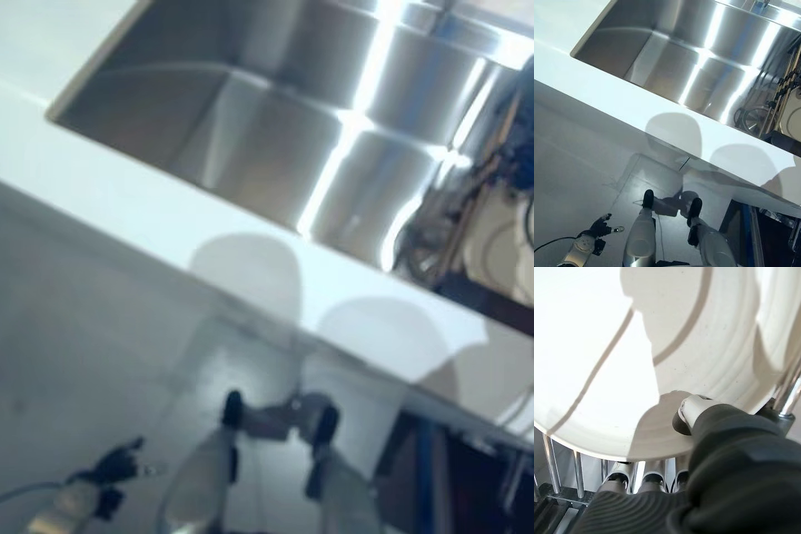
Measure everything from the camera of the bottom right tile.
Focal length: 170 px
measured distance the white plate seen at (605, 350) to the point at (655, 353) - 4.0 cm.
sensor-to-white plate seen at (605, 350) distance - 13.6 cm.
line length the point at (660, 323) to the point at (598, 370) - 6.1 cm.
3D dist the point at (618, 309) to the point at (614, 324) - 1.1 cm.
